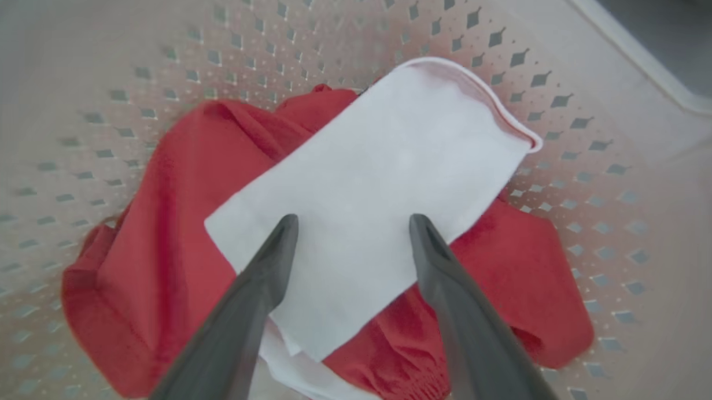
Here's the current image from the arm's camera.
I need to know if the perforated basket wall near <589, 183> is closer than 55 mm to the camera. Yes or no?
No
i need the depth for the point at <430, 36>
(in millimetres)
141 mm
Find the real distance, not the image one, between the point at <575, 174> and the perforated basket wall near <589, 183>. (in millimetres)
8 mm
